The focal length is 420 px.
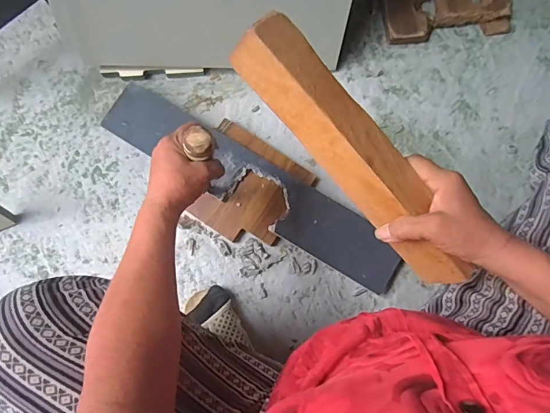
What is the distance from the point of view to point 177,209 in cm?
42.5

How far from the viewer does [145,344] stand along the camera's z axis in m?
0.309

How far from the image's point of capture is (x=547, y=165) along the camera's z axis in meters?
0.544

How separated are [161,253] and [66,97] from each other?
49.1 cm

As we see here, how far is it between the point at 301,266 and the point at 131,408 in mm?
442

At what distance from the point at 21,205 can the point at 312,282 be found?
1.674 ft

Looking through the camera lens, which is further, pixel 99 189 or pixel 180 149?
pixel 99 189

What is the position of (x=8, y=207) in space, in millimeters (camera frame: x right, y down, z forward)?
(-456, 3, 686)

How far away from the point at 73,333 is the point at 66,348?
1.3 centimetres

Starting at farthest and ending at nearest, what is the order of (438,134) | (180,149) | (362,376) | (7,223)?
(438,134) → (7,223) → (180,149) → (362,376)

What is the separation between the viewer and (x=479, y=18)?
0.761 metres

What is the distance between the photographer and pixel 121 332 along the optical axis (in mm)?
305

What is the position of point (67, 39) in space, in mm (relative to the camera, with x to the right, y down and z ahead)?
(-338, -272, 652)

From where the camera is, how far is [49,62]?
0.725 m

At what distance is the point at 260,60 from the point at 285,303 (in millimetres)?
427

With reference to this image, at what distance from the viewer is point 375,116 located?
28.95 inches

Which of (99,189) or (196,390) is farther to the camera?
(99,189)

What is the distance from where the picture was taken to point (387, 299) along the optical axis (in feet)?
2.263

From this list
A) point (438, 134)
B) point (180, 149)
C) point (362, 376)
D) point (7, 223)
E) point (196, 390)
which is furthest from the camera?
point (438, 134)

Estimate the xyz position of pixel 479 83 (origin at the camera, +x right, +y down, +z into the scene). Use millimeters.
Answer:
(359, -217, 751)

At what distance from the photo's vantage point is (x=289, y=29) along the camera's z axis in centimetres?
36.3

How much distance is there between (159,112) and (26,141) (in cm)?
24.5
